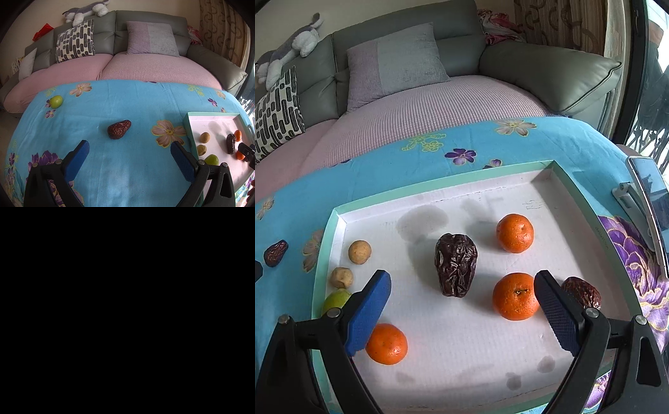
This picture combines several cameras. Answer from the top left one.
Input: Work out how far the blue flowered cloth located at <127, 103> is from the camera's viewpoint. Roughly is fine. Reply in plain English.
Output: The blue flowered cloth located at <127, 103> has a depth from the camera of 26 cm.
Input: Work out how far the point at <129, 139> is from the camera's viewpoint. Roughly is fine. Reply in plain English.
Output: The point at <129, 139> has a depth from the camera of 19 cm.
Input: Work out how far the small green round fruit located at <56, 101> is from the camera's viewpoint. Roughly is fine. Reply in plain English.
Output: The small green round fruit located at <56, 101> has a depth from the camera of 25 cm.
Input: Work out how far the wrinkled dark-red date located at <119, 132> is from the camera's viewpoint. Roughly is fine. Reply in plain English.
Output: The wrinkled dark-red date located at <119, 132> has a depth from the camera of 18 cm.
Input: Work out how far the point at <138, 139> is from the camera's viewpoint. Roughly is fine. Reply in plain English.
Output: The point at <138, 139> has a depth from the camera of 19 cm.
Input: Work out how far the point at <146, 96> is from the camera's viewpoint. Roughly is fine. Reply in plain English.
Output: The point at <146, 96> has a depth from the camera of 28 cm.
